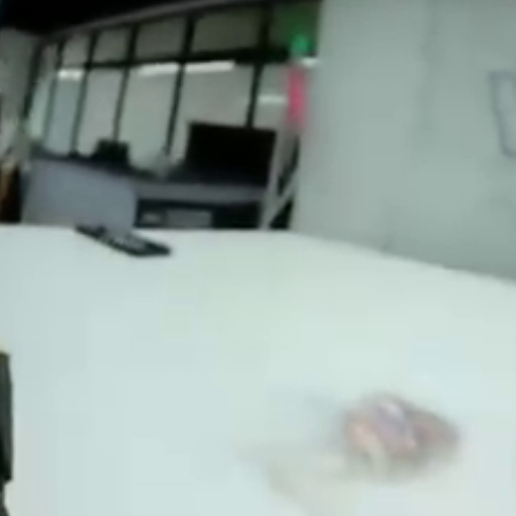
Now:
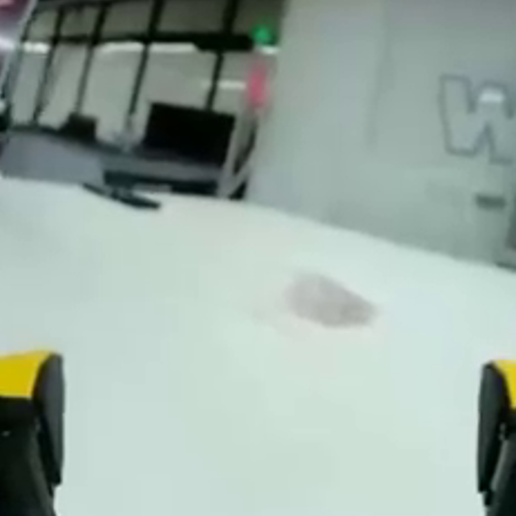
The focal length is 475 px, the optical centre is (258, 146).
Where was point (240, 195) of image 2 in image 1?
[284, 216]
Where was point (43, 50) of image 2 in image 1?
[77, 76]
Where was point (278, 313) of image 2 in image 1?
[300, 461]
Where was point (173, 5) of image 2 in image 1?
[205, 22]
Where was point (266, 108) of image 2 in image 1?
[308, 121]
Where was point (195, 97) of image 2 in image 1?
[234, 114]
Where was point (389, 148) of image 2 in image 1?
[443, 155]
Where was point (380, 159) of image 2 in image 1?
[434, 168]
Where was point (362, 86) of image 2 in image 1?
[410, 90]
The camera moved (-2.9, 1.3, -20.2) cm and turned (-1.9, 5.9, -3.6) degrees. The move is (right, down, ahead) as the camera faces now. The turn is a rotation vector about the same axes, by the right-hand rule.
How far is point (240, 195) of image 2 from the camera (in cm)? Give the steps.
In image 1: (284, 216)
Lens distortion: small
Without the rotation = (284, 216) rotated by (1.9, -5.9, 3.6) degrees = (231, 200)
Shift in x = 231 - 240 = -9 px, too small to triangulate
Estimated depth: about 316.1 cm
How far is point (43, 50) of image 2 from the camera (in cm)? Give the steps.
In image 1: (77, 76)
Lens distortion: too large to triangulate
Estimated depth: about 513.9 cm
